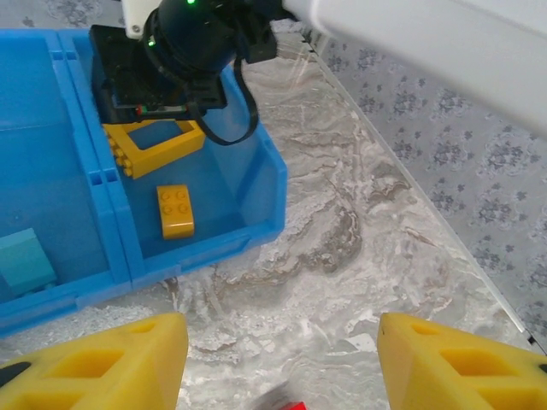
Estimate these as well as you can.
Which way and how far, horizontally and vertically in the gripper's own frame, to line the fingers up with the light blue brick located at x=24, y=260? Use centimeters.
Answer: To line the gripper up with the light blue brick located at x=24, y=260 in its own frame, it should move 21.0 cm to the left and 8.6 cm down.
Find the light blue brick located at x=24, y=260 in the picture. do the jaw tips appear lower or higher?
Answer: The jaw tips are lower in the picture.
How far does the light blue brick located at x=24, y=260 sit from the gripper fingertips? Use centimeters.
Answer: The light blue brick located at x=24, y=260 is 27.4 cm away.
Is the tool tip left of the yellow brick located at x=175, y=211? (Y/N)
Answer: N
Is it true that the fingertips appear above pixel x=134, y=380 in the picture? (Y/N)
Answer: Y.
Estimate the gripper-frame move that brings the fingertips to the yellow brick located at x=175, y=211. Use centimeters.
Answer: In the gripper's own frame, the offset from the fingertips to the yellow brick located at x=175, y=211 is 11.2 cm to the left, 8.6 cm down and 24.7 cm forward.
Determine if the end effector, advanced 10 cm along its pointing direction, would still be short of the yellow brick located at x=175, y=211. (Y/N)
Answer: Y
